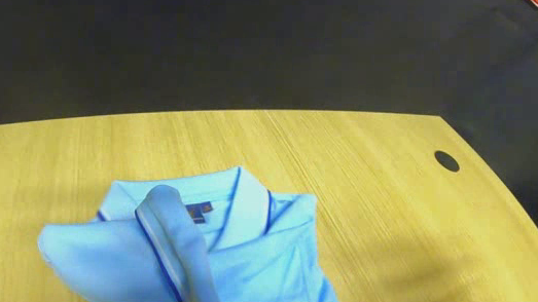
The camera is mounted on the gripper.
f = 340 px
measured depth of the point at <395, 42>:
17.9in
distance from the point at <394, 16> to the light blue polo shirt seen at <271, 270>:
16.1in
the light blue polo shirt seen at <271, 270> range from camera:
10.7in
est. distance the point at <395, 42> to the point at <425, 117>:
10.0in
estimated depth of the point at <425, 117>:
25.3in
viewer distance to the point at <232, 131>:
17.2in
farther item, the point at <30, 92> vs the point at <434, 216>:
the point at <434, 216>
the point at <394, 16> camera depth:
16.2in
